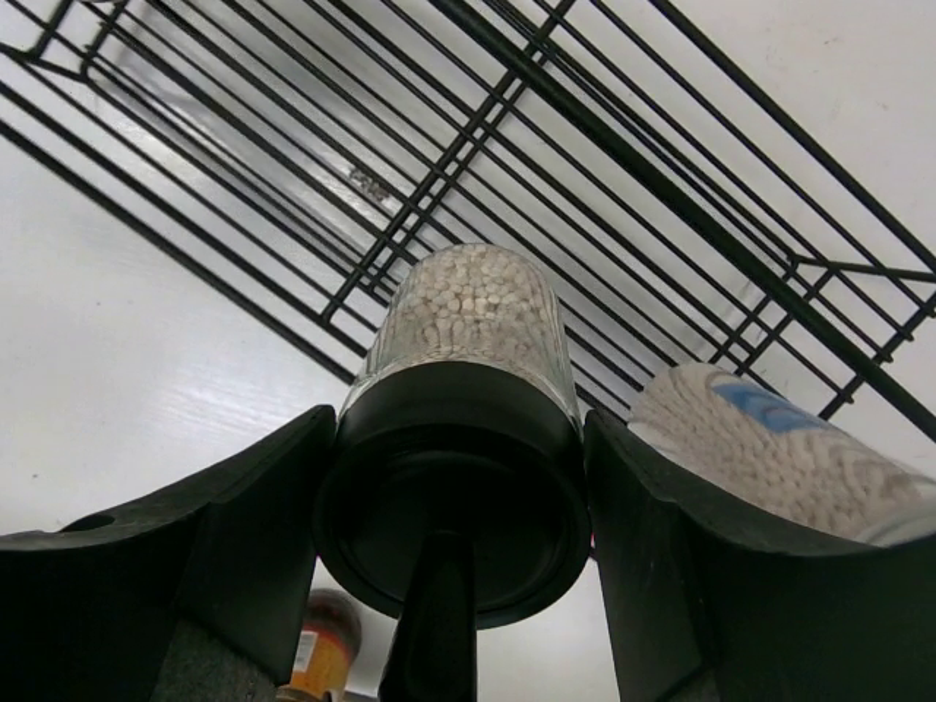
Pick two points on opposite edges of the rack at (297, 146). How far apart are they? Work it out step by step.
Real span ≈ 35.5 cm
Opposite edges: (51, 169), (903, 226)
Apparent span = √((903 − 51)² + (226 − 169)²) = 854 px
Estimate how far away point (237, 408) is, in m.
0.401
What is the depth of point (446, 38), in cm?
35.0
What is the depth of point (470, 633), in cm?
9.4
